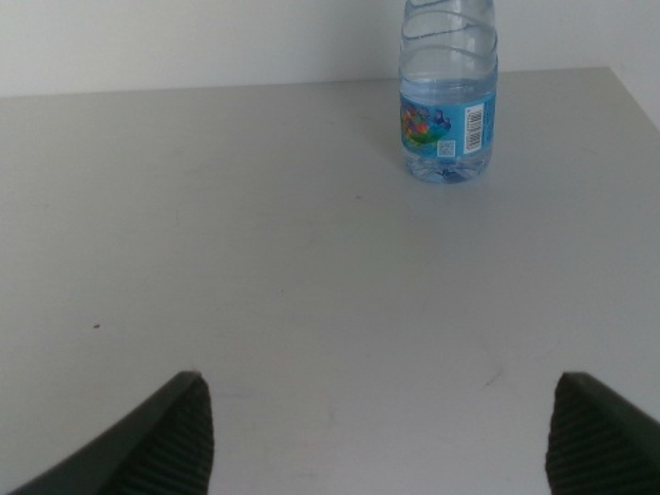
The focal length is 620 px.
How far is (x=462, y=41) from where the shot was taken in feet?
1.33

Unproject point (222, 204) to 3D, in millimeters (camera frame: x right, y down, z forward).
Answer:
(-78, -31, 454)

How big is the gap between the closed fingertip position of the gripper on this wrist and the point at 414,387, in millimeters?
196

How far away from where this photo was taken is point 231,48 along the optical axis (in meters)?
0.61

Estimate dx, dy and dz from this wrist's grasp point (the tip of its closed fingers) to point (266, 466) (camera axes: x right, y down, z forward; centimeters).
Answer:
(-3.8, 6.6, 16.0)

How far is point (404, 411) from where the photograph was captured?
0.30 m

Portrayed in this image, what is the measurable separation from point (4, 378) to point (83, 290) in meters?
0.07

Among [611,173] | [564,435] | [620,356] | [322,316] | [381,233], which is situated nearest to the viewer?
[564,435]

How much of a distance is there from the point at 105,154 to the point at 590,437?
0.50 metres

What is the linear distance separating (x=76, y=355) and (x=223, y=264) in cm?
10.0

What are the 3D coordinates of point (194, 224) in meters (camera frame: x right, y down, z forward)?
(-0.094, -0.016, 0.434)

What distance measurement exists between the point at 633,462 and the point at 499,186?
376 millimetres

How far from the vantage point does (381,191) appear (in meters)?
0.45

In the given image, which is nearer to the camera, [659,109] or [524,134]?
[524,134]

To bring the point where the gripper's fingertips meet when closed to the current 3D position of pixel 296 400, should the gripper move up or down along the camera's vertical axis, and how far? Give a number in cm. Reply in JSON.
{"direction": "down", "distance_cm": 4.4}

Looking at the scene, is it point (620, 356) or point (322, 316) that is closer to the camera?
point (620, 356)

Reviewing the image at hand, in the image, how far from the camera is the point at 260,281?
15.00 inches

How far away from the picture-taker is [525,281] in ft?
1.19

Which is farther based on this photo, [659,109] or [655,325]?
[659,109]

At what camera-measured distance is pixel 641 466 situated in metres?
0.08

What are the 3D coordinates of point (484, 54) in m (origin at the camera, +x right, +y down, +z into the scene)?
(0.103, -0.129, 0.413)

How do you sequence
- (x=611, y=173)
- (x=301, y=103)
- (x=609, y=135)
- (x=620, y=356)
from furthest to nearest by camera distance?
(x=301, y=103)
(x=609, y=135)
(x=611, y=173)
(x=620, y=356)

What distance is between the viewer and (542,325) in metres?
0.33

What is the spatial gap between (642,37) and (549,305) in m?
0.36

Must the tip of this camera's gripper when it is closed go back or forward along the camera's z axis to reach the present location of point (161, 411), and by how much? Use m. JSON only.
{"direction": "back", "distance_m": 0.022}

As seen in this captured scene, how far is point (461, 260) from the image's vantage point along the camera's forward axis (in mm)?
384

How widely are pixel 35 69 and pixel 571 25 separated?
52.2 cm
